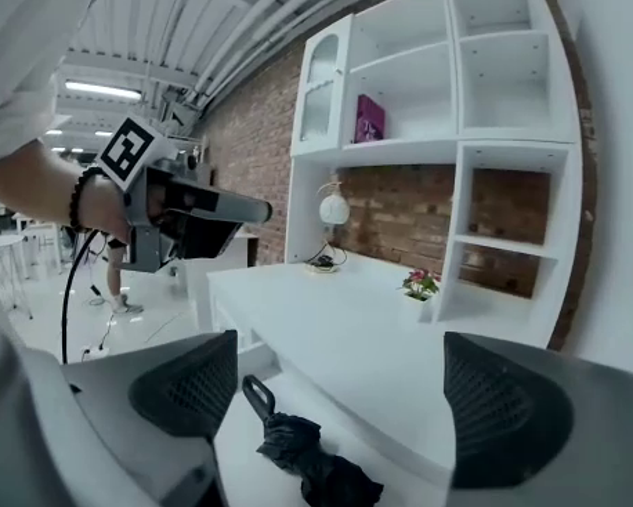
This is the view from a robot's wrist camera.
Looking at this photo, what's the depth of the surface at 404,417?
26.6 cm

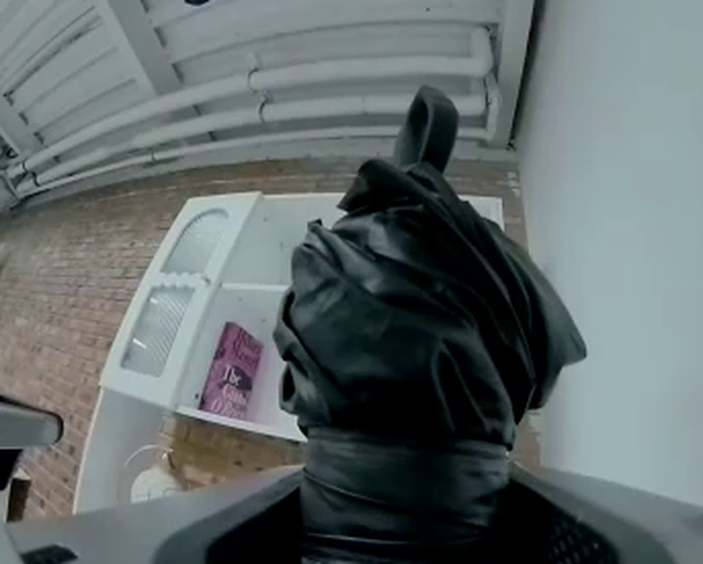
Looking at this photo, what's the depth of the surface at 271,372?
92.0 cm

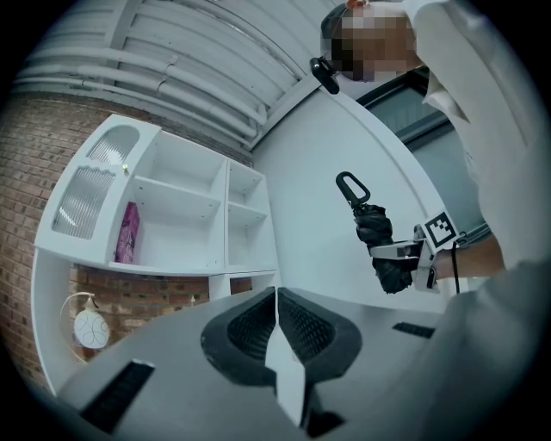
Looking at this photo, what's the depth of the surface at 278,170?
110.7 cm

